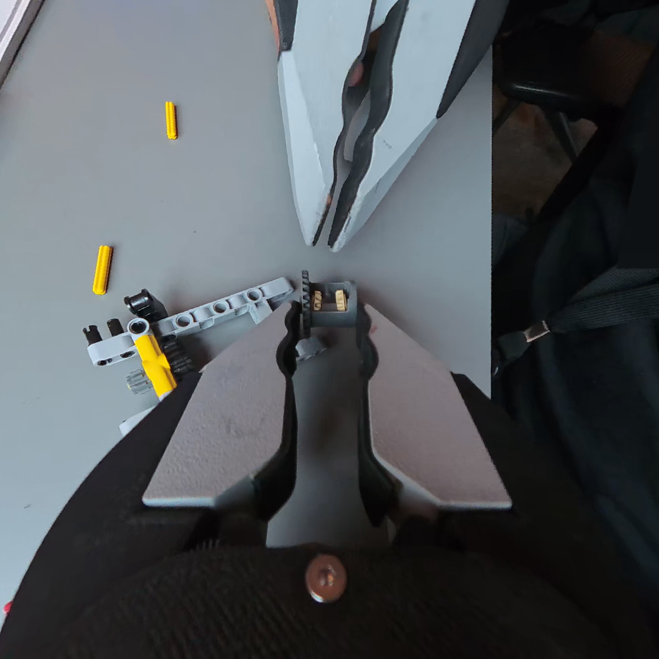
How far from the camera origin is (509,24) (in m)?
0.284

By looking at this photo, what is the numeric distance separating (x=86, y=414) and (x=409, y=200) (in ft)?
0.636

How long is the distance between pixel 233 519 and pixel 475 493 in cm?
4.5

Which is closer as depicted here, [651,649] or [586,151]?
[651,649]

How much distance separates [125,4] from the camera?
21.7cm

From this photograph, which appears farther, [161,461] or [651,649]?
[161,461]

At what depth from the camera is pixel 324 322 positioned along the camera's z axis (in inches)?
5.58

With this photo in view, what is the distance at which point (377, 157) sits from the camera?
5.27 inches

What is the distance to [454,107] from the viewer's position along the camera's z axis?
0.785ft

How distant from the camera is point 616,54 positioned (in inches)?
12.37

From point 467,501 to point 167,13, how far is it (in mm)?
306

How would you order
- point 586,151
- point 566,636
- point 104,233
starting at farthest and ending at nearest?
point 586,151 > point 104,233 > point 566,636

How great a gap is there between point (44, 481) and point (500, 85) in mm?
412

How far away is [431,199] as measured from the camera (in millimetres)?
208

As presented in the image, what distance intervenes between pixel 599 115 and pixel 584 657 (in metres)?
0.404

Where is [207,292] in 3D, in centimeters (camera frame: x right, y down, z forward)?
(-5.8, -1.7, 16.4)

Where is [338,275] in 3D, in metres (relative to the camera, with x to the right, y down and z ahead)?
(0.005, -0.028, 0.179)

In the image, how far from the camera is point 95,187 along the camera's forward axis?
0.563 ft

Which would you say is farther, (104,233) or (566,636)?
(104,233)

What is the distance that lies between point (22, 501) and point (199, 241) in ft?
0.412

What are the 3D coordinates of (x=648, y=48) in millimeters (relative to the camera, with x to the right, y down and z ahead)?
(295, -259, 325)

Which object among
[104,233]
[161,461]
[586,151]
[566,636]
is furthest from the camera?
[586,151]

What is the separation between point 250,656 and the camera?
1.64 inches
